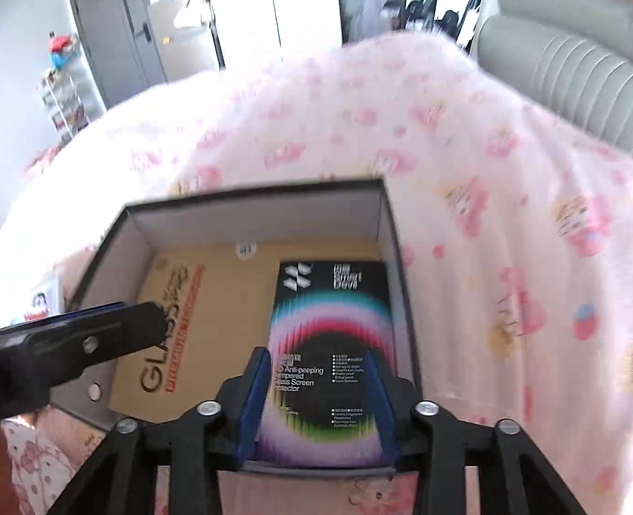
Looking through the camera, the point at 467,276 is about 280 mm away.
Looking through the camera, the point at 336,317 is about 256 mm away.
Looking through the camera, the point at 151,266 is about 347 mm away.
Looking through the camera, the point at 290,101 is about 683 mm away.
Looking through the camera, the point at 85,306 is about 232 mm away.
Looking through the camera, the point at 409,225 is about 355 mm away.
